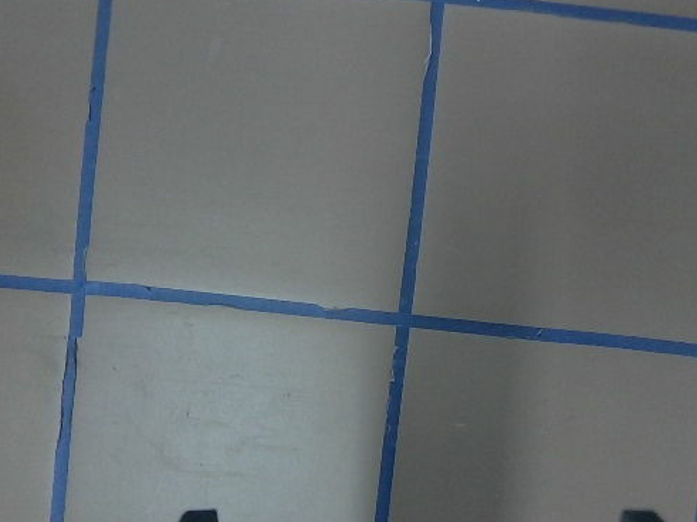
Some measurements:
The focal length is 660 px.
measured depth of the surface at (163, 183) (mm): 481
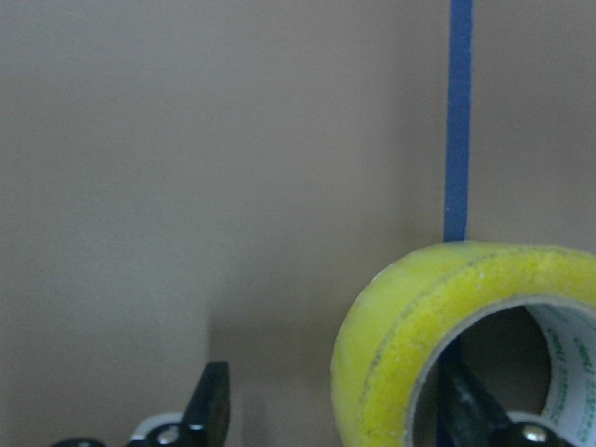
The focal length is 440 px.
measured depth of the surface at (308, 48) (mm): 165
